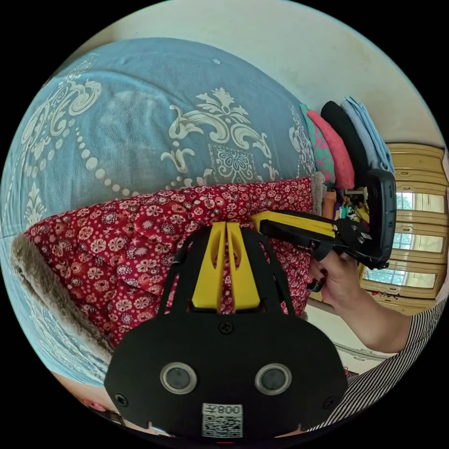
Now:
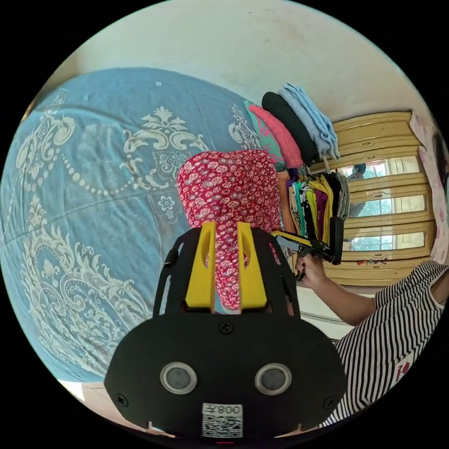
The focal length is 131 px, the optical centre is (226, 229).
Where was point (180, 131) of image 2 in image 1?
[243, 123]
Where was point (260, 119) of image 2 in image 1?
[318, 129]
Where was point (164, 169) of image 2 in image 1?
[222, 172]
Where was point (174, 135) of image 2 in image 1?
[236, 127]
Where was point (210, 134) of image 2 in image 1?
[273, 136]
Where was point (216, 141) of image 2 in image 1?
[278, 145]
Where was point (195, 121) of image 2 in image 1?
[258, 116]
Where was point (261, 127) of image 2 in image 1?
[318, 138]
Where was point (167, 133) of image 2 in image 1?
[228, 122]
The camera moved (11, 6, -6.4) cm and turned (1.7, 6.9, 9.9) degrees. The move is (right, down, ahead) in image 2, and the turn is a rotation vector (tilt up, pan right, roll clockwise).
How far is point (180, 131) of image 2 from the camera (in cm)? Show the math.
Match in image 1: (243, 123)
Lens distortion: too large to triangulate
Estimated depth ≈ 33.0 cm
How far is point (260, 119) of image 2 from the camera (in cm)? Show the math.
Match in image 1: (318, 129)
Lens distortion: too large to triangulate
Estimated depth ≈ 53.6 cm
